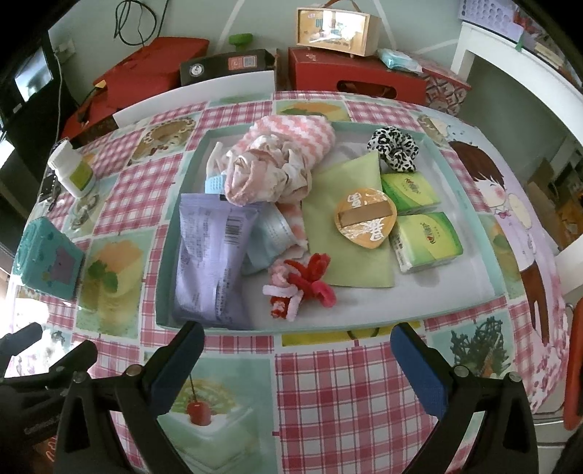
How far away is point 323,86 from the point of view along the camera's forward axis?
15.04 inches

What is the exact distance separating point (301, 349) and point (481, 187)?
32.6 cm

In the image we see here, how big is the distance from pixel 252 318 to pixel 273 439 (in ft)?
0.313

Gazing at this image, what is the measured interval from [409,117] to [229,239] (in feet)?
1.241

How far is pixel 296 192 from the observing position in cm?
16.8

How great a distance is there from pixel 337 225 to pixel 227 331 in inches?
4.66

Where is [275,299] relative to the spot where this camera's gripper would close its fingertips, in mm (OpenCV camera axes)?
(-15, -8, 21)

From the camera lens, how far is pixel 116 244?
0.640 feet

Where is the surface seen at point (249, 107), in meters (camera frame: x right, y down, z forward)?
(-0.077, -0.248, 0.304)

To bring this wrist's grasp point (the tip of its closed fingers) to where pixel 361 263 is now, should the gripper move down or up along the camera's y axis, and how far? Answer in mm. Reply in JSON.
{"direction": "up", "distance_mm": 32}

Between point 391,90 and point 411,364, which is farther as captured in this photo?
point 391,90

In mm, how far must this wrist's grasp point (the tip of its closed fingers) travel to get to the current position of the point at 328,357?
48

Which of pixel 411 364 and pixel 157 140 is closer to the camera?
pixel 411 364

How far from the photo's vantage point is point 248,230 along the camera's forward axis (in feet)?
0.467

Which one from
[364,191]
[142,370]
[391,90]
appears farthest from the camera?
[391,90]

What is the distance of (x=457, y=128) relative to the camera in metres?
0.296

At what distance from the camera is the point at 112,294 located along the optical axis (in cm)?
17.0

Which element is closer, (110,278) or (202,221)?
(202,221)

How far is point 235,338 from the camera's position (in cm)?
15.7

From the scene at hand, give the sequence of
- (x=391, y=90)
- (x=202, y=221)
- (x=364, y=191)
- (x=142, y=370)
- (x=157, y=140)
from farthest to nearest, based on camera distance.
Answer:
1. (x=391, y=90)
2. (x=157, y=140)
3. (x=364, y=191)
4. (x=202, y=221)
5. (x=142, y=370)

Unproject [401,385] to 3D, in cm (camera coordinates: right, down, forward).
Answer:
(8.1, 9.8, 13.7)

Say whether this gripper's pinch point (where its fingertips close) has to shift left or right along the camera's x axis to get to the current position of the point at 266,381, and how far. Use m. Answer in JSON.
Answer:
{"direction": "left", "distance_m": 0.022}

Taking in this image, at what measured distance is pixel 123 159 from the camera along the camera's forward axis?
0.270m

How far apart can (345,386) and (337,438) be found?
0.139ft

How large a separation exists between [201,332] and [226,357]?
0.066 metres

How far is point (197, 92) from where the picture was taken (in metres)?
0.339

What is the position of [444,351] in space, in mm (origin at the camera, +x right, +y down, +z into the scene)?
(125, 79, 145)
